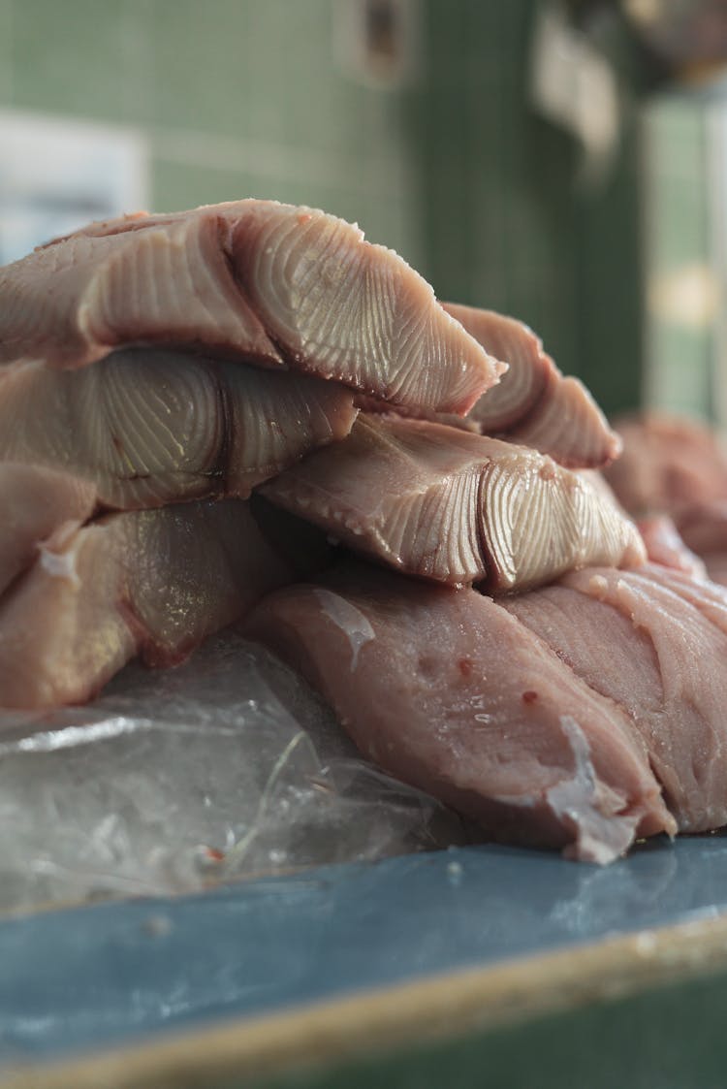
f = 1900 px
Q1. depth of the curved meat steak at <469, 710>
Report lengths in cm. Round it. Digits only.
A1. 74

